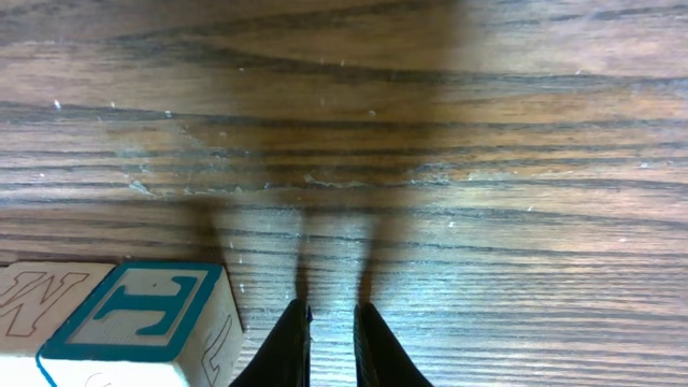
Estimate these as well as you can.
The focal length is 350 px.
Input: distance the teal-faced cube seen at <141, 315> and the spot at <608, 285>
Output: 0.117 meters
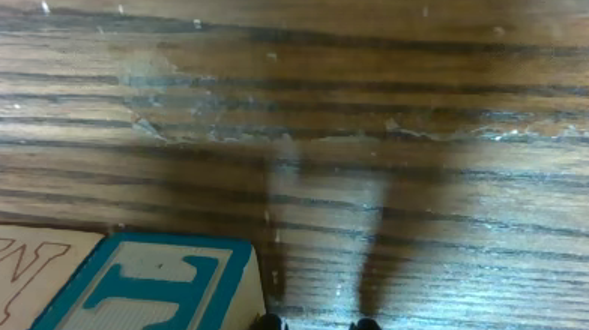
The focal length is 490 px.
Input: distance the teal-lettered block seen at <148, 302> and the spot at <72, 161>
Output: 0.030 meters
